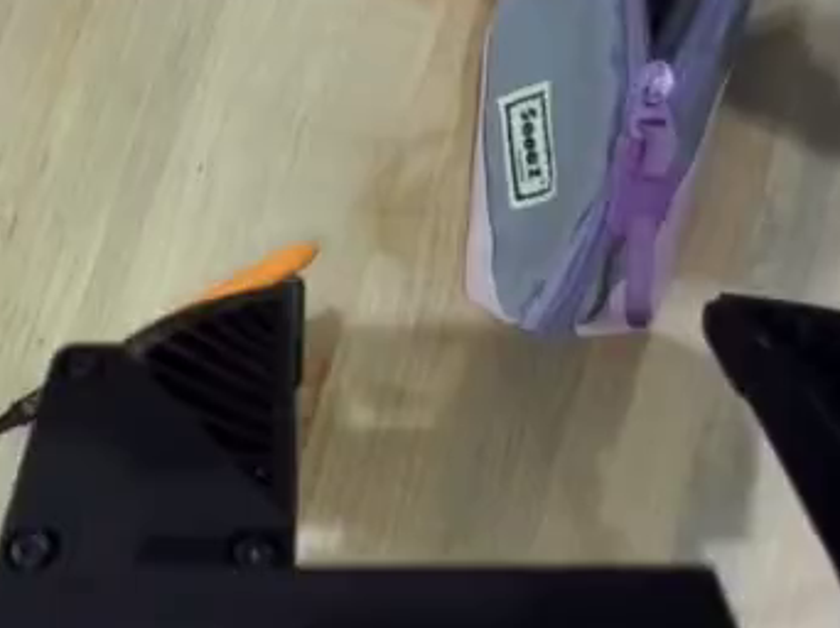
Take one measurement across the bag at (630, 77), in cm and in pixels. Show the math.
Physical size ~ 7.7 cm
Endpoints: (486, 53), (718, 92)
Size in pixels = sqrt((718 - 486)**2 + (92 - 53)**2) = 235 px
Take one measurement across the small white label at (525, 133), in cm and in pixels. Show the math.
Physical size ~ 3.8 cm
Endpoints: (522, 90), (530, 205)
Size in pixels = sqrt((530 - 522)**2 + (205 - 90)**2) = 115 px
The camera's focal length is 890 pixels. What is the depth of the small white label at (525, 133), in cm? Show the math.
Distance = focal length * physical size / size in pixels = 890 * 3.8 / 115 = 29.4 cm
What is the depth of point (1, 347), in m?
0.37
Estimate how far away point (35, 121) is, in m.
0.38
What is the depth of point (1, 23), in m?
0.40
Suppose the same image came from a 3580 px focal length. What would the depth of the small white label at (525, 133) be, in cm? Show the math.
Distance = focal length * physical size / size in pixels = 3580 * 3.8 / 115 = 118.3 cm
